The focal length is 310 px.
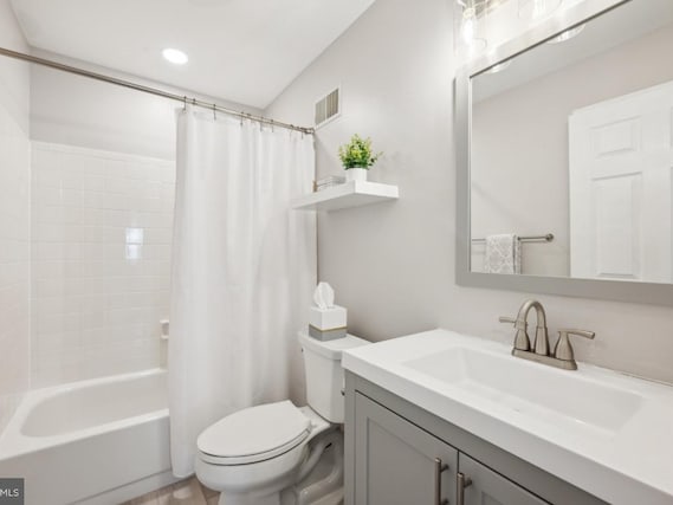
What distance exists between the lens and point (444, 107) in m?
1.30

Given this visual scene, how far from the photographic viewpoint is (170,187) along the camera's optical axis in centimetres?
238

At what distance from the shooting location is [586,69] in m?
0.93

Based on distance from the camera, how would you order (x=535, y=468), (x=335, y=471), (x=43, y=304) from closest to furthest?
1. (x=535, y=468)
2. (x=335, y=471)
3. (x=43, y=304)

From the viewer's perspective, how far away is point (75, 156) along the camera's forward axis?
2008 mm

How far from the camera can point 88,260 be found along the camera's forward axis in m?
2.05

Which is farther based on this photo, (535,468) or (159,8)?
(159,8)

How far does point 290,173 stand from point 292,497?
67.6 inches

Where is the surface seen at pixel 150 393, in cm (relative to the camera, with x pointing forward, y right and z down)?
(219, -135, 102)

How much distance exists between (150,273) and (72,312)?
522 millimetres

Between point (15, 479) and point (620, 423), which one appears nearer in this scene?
point (620, 423)

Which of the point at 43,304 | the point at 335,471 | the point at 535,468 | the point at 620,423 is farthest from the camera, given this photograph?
the point at 43,304

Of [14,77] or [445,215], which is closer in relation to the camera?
[445,215]

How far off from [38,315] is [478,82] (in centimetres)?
272

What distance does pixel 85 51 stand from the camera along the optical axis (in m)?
1.93

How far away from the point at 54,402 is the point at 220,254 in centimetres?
144

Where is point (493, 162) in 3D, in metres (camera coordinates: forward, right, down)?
(1.15, 0.56, -0.32)

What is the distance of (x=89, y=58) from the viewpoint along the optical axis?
2007 millimetres

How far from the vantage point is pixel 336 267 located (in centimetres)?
190

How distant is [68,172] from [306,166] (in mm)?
1598

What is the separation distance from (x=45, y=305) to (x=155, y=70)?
5.74ft

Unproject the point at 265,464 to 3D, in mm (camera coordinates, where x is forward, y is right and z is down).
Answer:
(1212, -282, 834)

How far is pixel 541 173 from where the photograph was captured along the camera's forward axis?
103 centimetres
